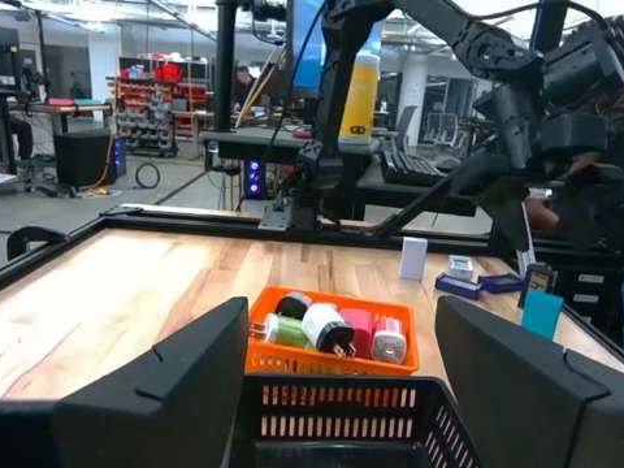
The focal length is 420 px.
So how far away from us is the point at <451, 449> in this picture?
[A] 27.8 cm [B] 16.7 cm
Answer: A
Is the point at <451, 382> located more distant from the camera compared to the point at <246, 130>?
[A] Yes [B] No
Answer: B
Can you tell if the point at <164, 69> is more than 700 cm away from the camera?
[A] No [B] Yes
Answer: A
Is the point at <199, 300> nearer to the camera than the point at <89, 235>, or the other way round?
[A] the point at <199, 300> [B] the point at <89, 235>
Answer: A
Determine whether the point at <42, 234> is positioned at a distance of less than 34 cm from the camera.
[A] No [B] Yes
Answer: A
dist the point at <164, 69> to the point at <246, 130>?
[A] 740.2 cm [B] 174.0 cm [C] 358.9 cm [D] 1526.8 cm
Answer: C
